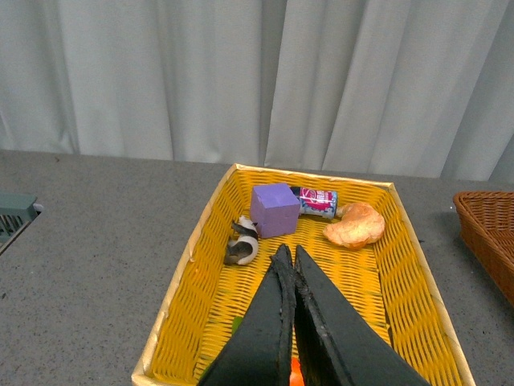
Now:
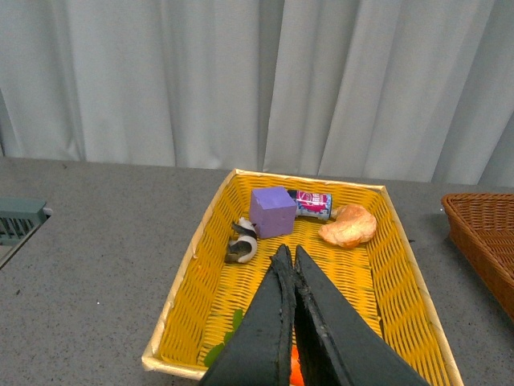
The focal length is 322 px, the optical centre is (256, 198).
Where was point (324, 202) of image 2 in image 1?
[329, 200]
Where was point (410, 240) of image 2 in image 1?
[420, 241]
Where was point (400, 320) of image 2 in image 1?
[411, 329]
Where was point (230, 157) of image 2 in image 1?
[230, 150]
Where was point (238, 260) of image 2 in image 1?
[238, 262]
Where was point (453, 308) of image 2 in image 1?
[466, 315]
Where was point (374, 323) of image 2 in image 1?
[382, 331]
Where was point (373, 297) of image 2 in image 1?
[381, 303]
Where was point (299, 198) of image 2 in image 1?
[302, 195]
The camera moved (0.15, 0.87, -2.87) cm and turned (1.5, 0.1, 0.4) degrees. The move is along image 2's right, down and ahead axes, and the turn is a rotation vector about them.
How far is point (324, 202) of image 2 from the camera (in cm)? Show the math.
Match in image 1: (329, 200)
Lens distortion: small
Without the rotation = (329, 200) rotated by (-1.5, -0.1, -0.4) degrees = (328, 208)
Disparity in y = 208 - 202 = 6 px, too small to triangulate
Estimated depth ~ 54.4 cm
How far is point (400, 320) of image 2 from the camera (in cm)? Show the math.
Match in image 1: (411, 329)
Lens distortion: small
Without the rotation = (411, 329) rotated by (-1.5, -0.1, -0.4) degrees = (413, 338)
Disparity in y = 338 - 320 = 18 px
Pixels from centre = 338 - 198 = 140 px
Depth = (focal length * move down - pixels from centre * move ahead) / disparity = (322 * 0.87 - 140 * (-2.87)) / 18 = (280.14 - (-401.8)) / 18 = 681.94 / 18 = 37.9 cm
